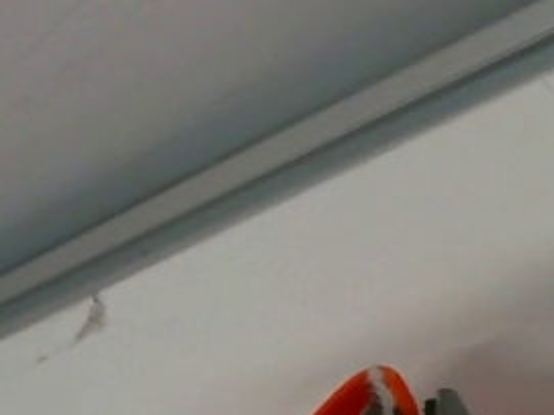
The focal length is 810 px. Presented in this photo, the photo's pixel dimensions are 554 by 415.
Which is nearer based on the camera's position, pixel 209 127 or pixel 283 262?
pixel 283 262

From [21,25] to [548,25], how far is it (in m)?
0.131

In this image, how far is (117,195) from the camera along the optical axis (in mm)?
305

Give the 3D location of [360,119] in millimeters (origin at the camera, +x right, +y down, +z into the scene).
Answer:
(25, -25, 235)

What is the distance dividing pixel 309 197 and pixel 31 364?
12.9 cm

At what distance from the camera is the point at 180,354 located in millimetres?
247

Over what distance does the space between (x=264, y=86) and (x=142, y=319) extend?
82 mm

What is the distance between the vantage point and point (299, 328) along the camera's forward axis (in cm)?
21.9

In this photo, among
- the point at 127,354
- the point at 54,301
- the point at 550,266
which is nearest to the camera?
the point at 550,266

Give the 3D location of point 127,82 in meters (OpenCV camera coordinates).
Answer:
(-0.041, -0.035, 0.241)

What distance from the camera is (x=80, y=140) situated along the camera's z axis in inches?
10.54

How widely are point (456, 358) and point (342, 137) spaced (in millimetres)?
79

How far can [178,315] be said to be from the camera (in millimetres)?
251

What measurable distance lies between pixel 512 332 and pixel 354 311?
0.045 meters

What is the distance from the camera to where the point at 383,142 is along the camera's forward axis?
0.220 metres

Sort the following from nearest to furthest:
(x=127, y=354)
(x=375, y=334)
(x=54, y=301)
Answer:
(x=375, y=334) → (x=127, y=354) → (x=54, y=301)

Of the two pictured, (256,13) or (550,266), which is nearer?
(550,266)

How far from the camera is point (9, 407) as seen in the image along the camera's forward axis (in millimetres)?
298

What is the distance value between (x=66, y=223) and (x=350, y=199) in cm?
14.4

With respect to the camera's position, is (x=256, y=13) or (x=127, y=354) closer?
(x=256, y=13)

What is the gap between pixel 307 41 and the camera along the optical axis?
231mm

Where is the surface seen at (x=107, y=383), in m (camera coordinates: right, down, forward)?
(-0.054, 0.057, 0.266)

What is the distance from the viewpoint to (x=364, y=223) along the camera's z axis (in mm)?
212
